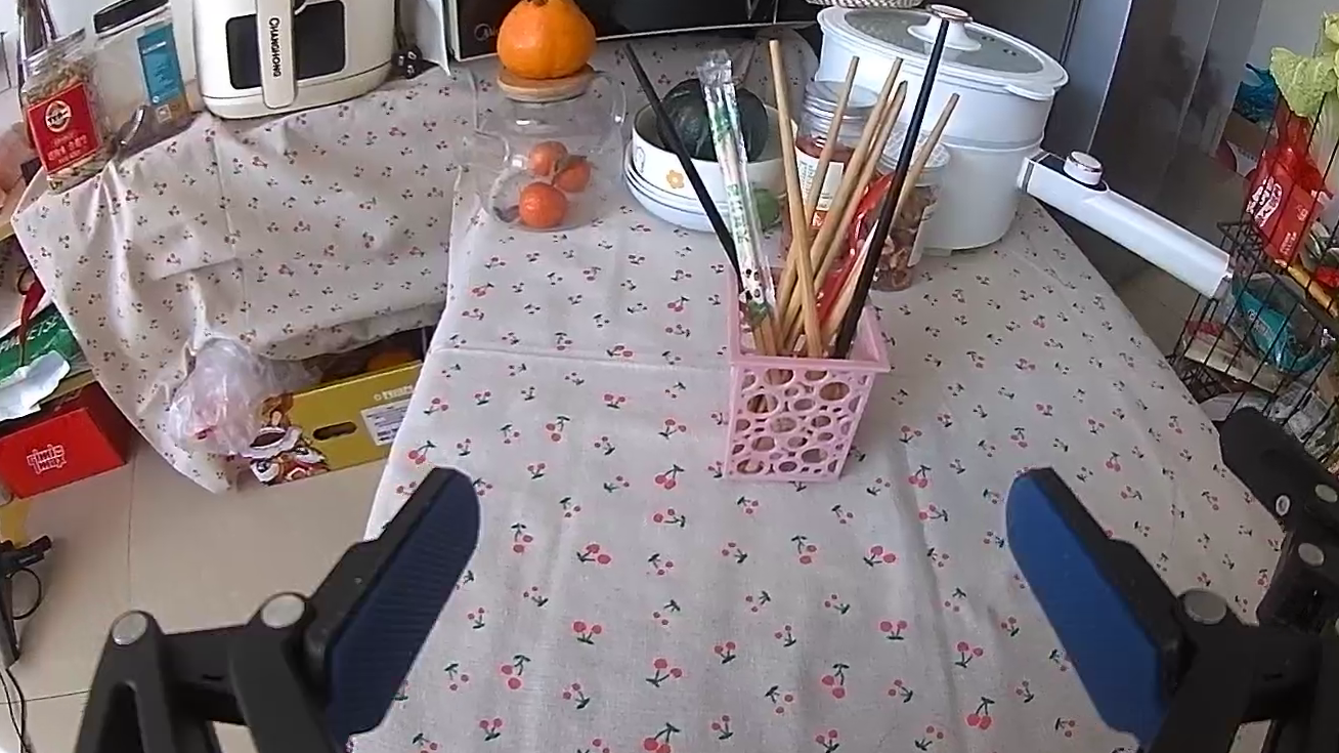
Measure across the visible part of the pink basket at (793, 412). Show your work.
Physical size ~ 7.0 cm
Edge pixels: (730, 387), (872, 388)
Apparent size = sqrt((872 - 730)**2 + (388 - 387)**2) = 142 px
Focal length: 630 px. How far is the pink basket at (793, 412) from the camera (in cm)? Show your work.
Distance = focal length * physical size / apparent size = 630 * 7.0 / 142 = 31.1 cm
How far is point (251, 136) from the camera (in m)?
0.469
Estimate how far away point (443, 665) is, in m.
0.235
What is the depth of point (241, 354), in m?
0.481
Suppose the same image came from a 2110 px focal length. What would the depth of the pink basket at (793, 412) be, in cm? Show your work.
Distance = focal length * physical size / apparent size = 2110 * 7.0 / 142 = 104.0 cm
